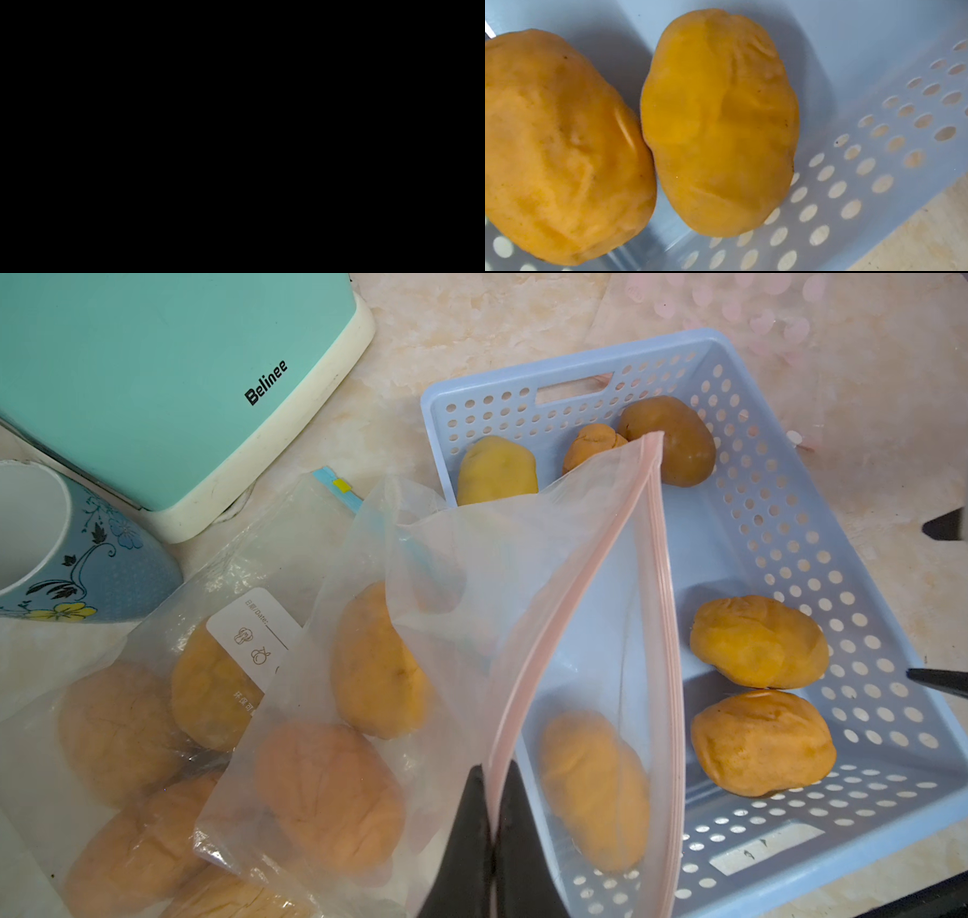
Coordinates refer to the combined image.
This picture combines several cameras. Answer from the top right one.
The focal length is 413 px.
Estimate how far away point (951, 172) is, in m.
0.14
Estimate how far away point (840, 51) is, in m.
0.21
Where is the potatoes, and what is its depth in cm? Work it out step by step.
Location: (720, 119)
Endpoints: (683, 15), (759, 225)
Apparent size = √((759 - 683)² + (225 - 15)²) = 223 px
Physical size ≈ 8.5 cm
Distance = focal length × physical size / apparent size = 413 × 8.5 / 223 = 15.7 cm
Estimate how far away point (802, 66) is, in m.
0.21
